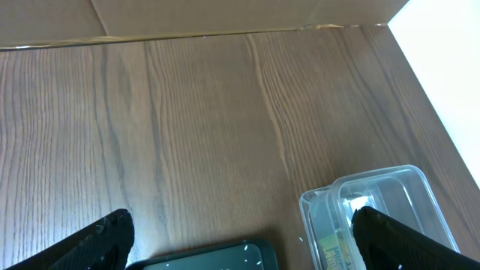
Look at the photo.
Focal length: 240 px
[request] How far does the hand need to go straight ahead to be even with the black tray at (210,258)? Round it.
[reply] 6 in
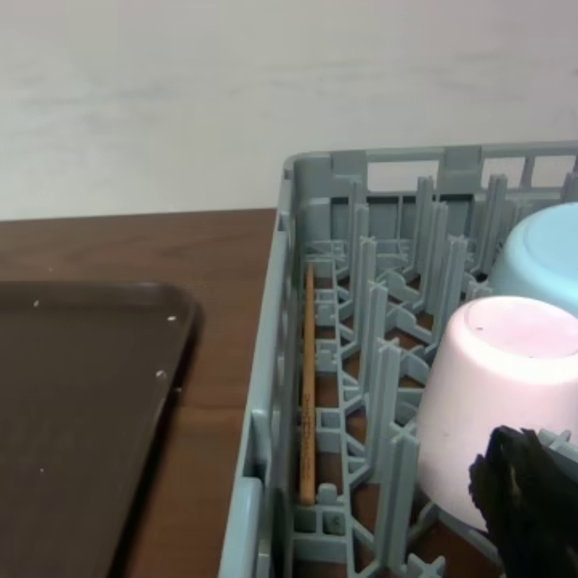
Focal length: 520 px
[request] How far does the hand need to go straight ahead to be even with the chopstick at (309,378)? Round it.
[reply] 8 in
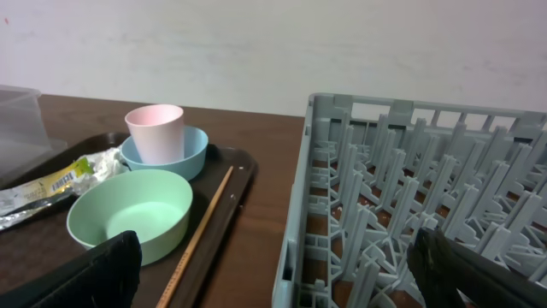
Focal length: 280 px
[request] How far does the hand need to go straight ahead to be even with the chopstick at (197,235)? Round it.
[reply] 7 in
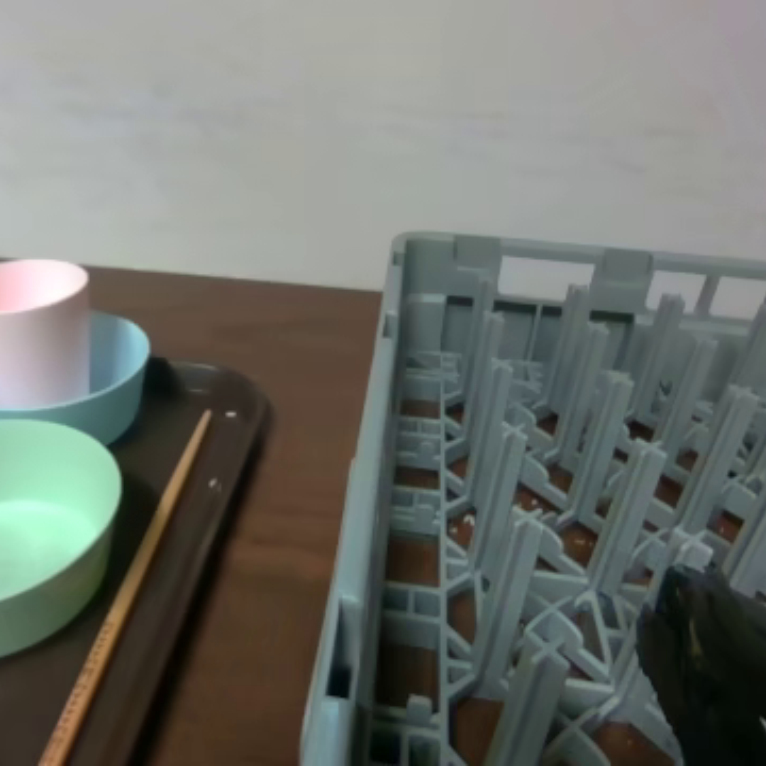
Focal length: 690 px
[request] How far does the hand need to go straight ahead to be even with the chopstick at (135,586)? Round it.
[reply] 7 in
